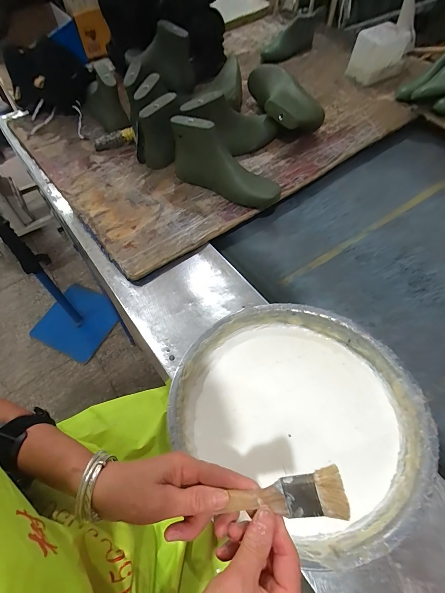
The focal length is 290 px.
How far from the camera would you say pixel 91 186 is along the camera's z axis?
777 millimetres

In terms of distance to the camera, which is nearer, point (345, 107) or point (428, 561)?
point (428, 561)

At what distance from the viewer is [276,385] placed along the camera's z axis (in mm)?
436

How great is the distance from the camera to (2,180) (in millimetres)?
1702

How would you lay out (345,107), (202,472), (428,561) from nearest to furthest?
(202,472) < (428,561) < (345,107)

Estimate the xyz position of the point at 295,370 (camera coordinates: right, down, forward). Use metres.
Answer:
(0.110, 0.118, 0.452)

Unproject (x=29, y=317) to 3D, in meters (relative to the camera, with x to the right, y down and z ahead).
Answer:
(-0.964, 0.113, 1.377)

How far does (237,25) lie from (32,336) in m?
1.496

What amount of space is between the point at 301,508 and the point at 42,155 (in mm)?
1001

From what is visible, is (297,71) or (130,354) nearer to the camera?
(297,71)

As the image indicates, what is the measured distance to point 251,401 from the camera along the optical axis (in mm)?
421

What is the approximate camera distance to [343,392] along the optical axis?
0.432m

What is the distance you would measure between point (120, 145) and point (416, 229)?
2.548 ft

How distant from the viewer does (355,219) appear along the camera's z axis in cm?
75.1

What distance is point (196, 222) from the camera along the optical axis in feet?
2.285

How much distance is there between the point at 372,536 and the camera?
304mm

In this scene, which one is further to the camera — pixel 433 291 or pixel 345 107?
pixel 345 107

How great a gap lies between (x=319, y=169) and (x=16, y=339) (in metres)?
1.414

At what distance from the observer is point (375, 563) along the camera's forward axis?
35.0cm

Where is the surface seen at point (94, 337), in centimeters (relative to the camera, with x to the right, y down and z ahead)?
(-60.3, 20.1, 131.2)

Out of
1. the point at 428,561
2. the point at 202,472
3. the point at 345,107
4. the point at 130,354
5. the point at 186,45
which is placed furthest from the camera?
the point at 130,354

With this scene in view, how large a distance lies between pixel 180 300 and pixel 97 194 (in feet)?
1.275

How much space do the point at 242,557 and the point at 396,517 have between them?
219 mm
